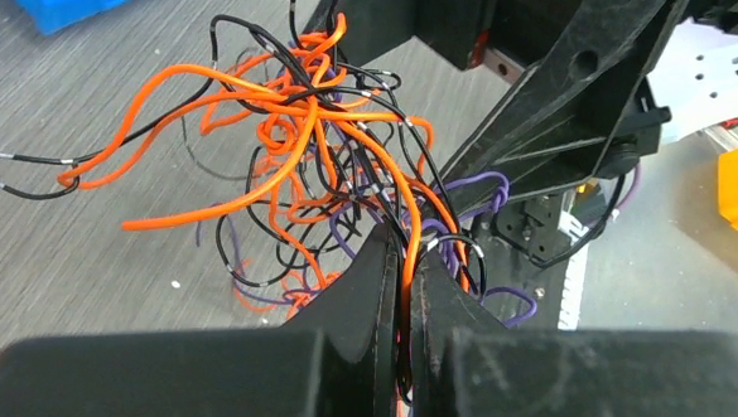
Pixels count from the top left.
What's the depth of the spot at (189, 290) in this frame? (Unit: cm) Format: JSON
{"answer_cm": 36.7}

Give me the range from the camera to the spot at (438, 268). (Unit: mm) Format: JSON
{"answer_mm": 114}

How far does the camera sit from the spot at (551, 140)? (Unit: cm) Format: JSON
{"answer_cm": 19.6}

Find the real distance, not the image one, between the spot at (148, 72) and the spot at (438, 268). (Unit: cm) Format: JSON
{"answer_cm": 35.4}

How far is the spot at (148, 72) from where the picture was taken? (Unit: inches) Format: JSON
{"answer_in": 15.8}

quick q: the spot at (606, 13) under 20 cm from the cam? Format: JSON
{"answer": true}

